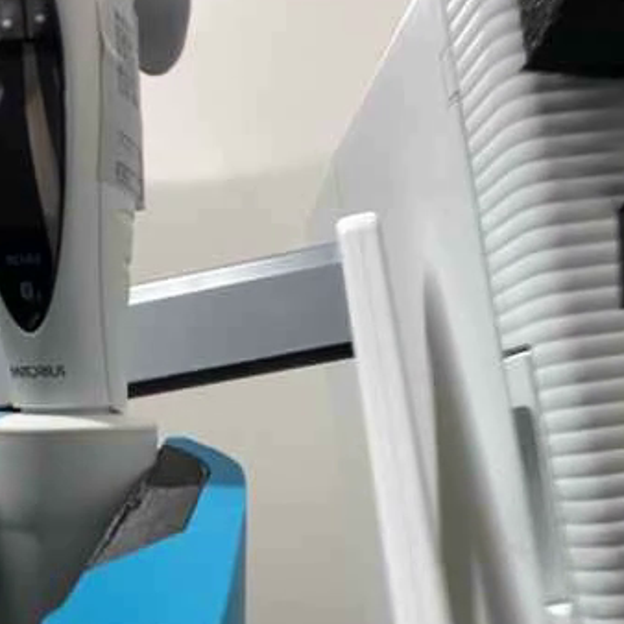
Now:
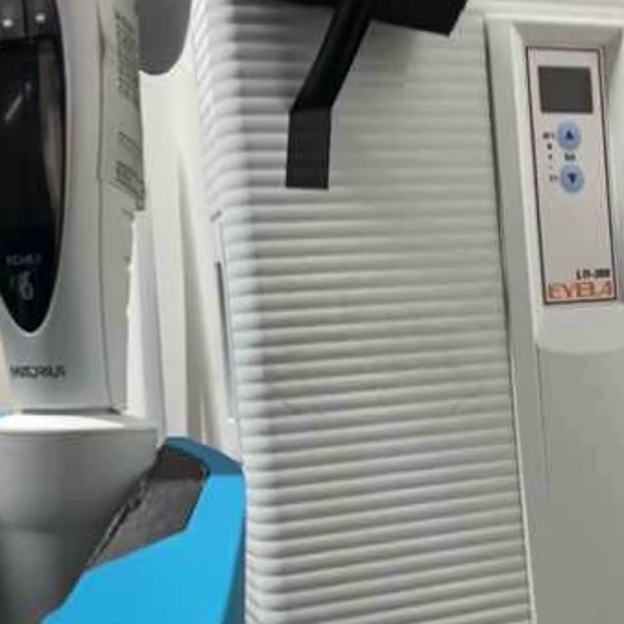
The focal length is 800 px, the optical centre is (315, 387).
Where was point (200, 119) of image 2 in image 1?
[482, 230]
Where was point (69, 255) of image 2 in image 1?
moved
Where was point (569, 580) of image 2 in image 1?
out of view
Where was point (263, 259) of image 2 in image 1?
[598, 406]
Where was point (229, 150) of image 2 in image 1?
[541, 269]
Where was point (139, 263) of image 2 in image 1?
[404, 407]
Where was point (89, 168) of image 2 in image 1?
moved
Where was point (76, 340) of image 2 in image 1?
moved
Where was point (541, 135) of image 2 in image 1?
out of view
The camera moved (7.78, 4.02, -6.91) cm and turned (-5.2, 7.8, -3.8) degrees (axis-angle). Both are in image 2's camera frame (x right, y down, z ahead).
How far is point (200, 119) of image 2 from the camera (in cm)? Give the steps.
Match in image 1: (482, 230)
Lens distortion: small
With the camera's turn undone = (482, 230) rotated by (5.2, -7.8, 3.8) degrees = (386, 165)
Disparity in x = 386 - 200 = 186 px
Pixels from centre = 386 - 315 = 71 px
Depth = (focal length · move right - pixels from centre · move ahead) / disparity = (800 · 7.78 - 71 · (-6.91)) / 186 = (6224 - (-490.61)) / 186 = 6714.61 / 186 = 36.1 cm
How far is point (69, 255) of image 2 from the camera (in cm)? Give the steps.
Match in image 1: it moved, so can't triangulate
Estimated depth ≈ 11.4 cm
